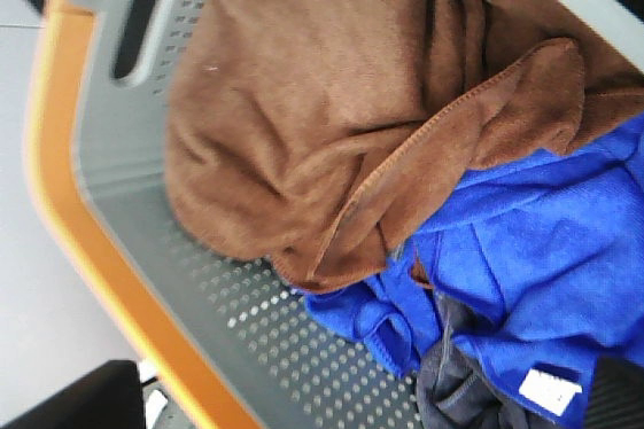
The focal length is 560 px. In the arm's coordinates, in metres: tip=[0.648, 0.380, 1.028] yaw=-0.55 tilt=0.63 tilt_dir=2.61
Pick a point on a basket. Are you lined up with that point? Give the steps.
Basket: pixel (173, 298)
Where the gripper would land if lowered vertically: (612, 189)
Gap right in the picture ≈ -0.222 m
Gap up in the picture ≈ -0.088 m
Picture right, in the arm's axes = (cos(yaw), sin(yaw)) = (cos(-0.55), sin(-0.55)) = (0.853, -0.523)
Picture up, in the arm's axes = (-sin(yaw), cos(yaw)) = (0.523, 0.853)
Move = gap right * picture right + gap up * picture up = -0.222 * (0.853, -0.523) + (-0.088) * (0.523, 0.853) = (-0.235, 0.041) m
New position = tip + move = (0.648, 0.380) + (-0.235, 0.041) = (0.413, 0.421) m
Distance to move = sqrt((-0.235)^2 + 0.041^2) = 0.239 m
Lined up (within 0.02 m)? 0.239 >= 0.02, so no
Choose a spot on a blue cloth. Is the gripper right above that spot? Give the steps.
Blue cloth: pixel (597, 254)
Where the gripper would land if lowered vertically: (612, 189)
Gap right in the picture ≈ -0.001 m
Gap up in the picture ≈ -0.036 m
Picture right, in the arm's axes = (cos(yaw), sin(yaw)) = (cos(-0.55), sin(-0.55)) = (0.853, -0.523)
Picture up, in the arm's axes = (-sin(yaw), cos(yaw)) = (0.523, 0.853)
Move = gap right * picture right + gap up * picture up = -0.001 * (0.853, -0.523) + (-0.036) * (0.523, 0.853) = (-0.020, -0.030) m
New position = tip + move = (0.648, 0.380) + (-0.020, -0.030) = (0.628, 0.350) m
Distance to move = sqrt((-0.020)^2 + (-0.030)^2) = 0.036 m
Lined up (within 0.02 m)? 0.036 >= 0.02, so no
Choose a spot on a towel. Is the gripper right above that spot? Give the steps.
Towel: pixel (323, 150)
Where the gripper would land if lowered vertically: (612, 189)
Gap right in the picture ≈ -0.159 m
Gap up in the picture ≈ 0.003 m
Picture right, in the arm's axes = (cos(yaw), sin(yaw)) = (cos(-0.55), sin(-0.55)) = (0.853, -0.523)
Picture up, in the arm's axes = (-sin(yaw), cos(yaw)) = (0.523, 0.853)
Move = gap right * picture right + gap up * picture up = -0.159 * (0.853, -0.523) + 0.003 * (0.523, 0.853) = (-0.134, 0.086) m
New position = tip + move = (0.648, 0.380) + (-0.134, 0.086) = (0.514, 0.466) m
Distance to move = sqrt((-0.134)^2 + 0.086^2) = 0.159 m
Lined up (within 0.02 m)? 0.159 >= 0.02, so no
